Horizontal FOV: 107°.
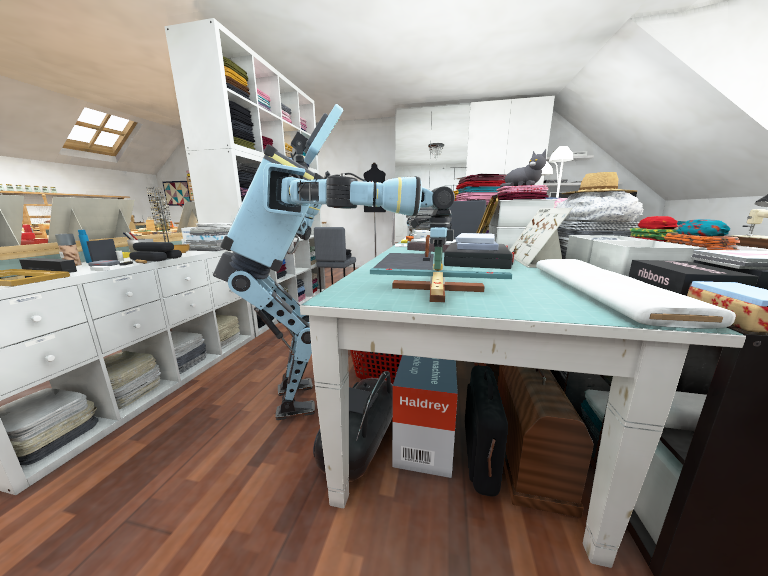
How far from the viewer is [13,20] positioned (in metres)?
2.262

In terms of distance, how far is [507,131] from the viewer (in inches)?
149.74

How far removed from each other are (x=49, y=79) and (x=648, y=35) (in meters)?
6.085

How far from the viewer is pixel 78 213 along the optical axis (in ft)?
5.459

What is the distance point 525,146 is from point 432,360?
12.405 ft

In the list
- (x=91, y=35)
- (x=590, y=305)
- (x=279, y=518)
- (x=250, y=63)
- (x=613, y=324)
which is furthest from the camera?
(x=91, y=35)

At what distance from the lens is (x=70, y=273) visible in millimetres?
1260

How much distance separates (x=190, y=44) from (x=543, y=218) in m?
2.517

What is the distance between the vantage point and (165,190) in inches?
229.66

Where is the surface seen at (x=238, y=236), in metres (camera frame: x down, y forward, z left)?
(-0.212, 1.164, 0.599)

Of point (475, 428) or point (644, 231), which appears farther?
point (644, 231)

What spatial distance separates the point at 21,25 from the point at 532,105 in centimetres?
509.0

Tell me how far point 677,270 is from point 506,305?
0.515m

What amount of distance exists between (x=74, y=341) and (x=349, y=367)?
1347 mm

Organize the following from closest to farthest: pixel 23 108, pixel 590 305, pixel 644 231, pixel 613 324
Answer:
pixel 613 324 → pixel 590 305 → pixel 644 231 → pixel 23 108

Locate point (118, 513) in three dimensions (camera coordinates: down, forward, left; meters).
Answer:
(0.800, 1.003, 0.942)

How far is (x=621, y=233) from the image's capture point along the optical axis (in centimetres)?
150.1

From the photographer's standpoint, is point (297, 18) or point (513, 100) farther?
point (513, 100)

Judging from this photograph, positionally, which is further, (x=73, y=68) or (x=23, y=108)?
(x=23, y=108)

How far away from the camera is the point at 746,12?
6.998 ft

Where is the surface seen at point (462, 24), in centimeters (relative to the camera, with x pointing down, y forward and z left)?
(-218.2, 234.2, -65.0)

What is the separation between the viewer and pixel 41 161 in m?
4.178

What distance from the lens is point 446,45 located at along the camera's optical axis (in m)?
2.638
